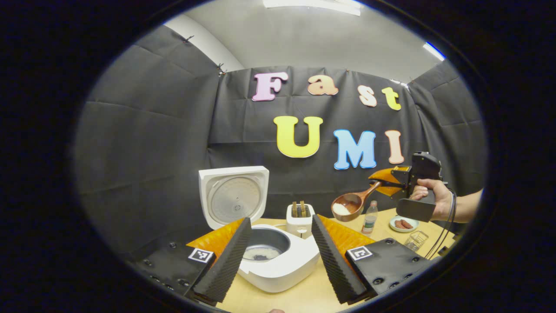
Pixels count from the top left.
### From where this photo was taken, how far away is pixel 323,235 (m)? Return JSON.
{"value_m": 0.098}

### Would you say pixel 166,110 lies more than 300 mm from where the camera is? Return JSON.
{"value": true}

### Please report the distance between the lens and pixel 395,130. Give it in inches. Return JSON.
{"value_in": 34.5}

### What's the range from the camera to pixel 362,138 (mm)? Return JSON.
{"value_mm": 913}

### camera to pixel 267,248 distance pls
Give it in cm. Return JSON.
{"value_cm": 47.2}

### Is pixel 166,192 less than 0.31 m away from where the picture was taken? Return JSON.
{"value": false}

